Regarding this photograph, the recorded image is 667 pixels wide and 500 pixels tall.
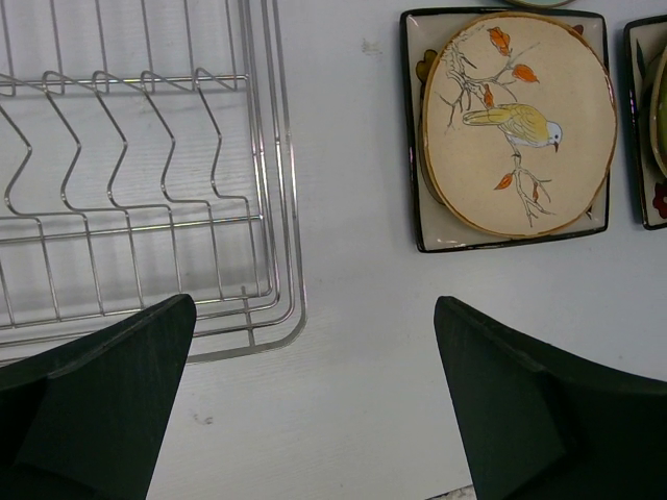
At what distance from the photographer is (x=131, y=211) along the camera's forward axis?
32.2cm

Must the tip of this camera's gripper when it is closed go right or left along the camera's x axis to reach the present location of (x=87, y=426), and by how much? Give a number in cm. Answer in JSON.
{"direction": "left", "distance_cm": 4.5}

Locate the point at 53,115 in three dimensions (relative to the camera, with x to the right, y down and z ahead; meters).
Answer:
(-0.208, -0.107, 0.304)

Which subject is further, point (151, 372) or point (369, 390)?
point (369, 390)

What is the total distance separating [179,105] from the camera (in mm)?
323

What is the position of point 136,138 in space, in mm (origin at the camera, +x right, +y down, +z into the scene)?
(-152, -93, 318)

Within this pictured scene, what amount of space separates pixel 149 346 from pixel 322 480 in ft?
1.073

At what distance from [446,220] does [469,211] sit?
2.1 cm

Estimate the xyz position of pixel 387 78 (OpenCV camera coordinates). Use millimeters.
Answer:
(51, -157, 358)

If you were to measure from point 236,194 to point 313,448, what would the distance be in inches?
9.46

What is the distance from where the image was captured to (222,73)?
0.329 metres

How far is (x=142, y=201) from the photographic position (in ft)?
1.060

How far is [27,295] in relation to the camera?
12.24 inches

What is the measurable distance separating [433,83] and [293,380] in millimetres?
281

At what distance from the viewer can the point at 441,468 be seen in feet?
1.330

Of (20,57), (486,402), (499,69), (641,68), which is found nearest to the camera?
(486,402)

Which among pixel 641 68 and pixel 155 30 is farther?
pixel 641 68

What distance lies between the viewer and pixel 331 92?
34.9 cm

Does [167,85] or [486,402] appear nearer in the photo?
[486,402]

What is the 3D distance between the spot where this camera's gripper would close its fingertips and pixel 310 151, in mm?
227

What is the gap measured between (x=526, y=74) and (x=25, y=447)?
1.388ft

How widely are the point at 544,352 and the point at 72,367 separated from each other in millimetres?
101

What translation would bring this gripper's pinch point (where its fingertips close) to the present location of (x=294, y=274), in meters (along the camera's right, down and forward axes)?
(-0.025, -0.001, 0.207)

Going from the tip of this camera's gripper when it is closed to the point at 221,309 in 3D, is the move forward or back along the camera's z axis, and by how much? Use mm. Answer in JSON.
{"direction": "forward", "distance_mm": 195}

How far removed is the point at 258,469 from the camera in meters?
0.365

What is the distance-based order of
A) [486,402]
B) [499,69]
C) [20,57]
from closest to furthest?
[486,402]
[20,57]
[499,69]

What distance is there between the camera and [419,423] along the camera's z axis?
0.396 meters
